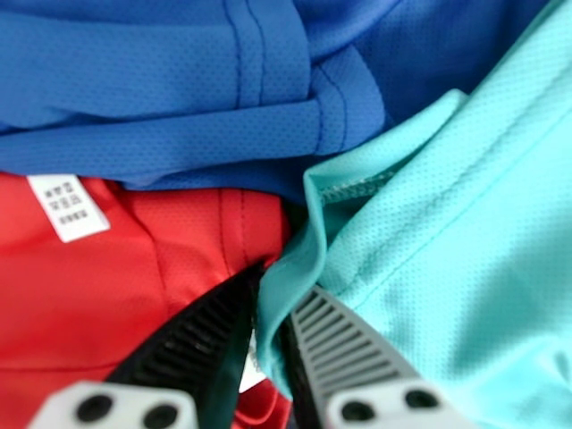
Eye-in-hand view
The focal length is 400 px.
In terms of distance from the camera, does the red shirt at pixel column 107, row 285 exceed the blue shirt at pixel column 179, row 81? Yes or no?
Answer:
yes
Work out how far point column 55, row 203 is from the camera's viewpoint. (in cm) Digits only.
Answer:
9.6
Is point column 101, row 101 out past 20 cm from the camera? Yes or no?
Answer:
no
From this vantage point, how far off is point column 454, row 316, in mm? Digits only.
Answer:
113
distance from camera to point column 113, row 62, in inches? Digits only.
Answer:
3.3
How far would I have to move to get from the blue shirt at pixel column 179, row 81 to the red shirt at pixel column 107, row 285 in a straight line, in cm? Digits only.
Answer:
6.2
